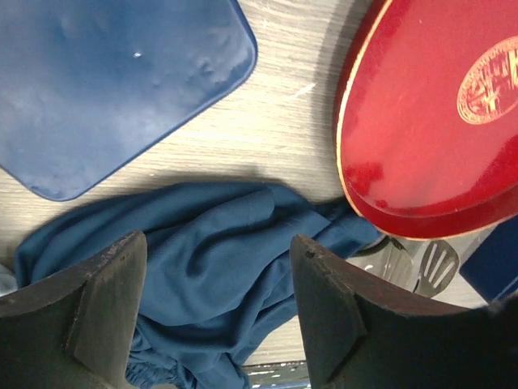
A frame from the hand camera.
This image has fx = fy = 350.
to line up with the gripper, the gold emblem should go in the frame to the left.
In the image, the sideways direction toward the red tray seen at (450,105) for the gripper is right.
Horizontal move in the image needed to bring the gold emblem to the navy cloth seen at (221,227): left.
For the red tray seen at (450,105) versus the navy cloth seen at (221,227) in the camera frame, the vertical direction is up.
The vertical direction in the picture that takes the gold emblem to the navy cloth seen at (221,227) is down.
